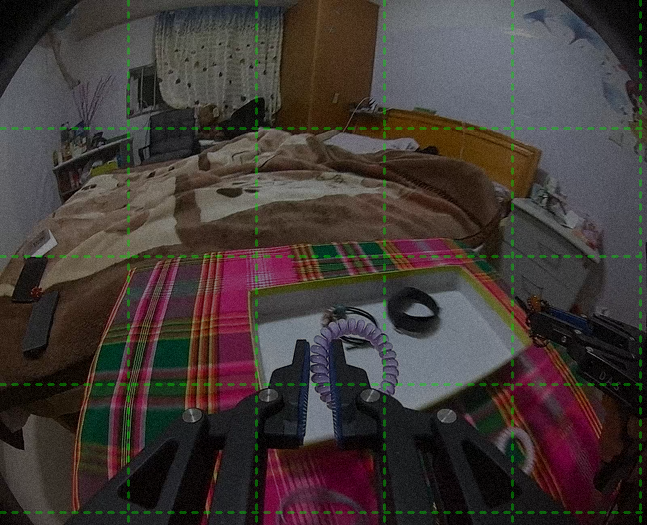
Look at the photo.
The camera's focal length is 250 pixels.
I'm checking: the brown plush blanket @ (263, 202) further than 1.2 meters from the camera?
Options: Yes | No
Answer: No
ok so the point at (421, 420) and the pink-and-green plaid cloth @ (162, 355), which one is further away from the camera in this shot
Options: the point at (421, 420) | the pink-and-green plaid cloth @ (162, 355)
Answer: the pink-and-green plaid cloth @ (162, 355)
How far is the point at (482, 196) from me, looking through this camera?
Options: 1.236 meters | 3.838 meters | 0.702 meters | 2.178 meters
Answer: 0.702 meters
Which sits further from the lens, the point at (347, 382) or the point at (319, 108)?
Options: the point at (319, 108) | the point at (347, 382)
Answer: the point at (319, 108)
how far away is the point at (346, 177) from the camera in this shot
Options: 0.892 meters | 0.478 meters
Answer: 0.892 meters
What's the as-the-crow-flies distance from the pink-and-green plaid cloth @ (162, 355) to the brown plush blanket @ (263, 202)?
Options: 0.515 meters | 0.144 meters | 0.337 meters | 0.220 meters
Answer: 0.515 meters
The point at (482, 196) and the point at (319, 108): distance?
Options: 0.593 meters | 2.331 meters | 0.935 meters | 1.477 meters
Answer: 1.477 meters
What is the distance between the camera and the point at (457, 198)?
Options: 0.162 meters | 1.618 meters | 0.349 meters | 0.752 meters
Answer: 0.752 meters
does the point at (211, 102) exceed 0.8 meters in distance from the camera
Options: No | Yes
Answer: Yes
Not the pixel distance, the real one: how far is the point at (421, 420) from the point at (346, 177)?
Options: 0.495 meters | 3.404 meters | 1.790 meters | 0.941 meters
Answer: 0.941 meters
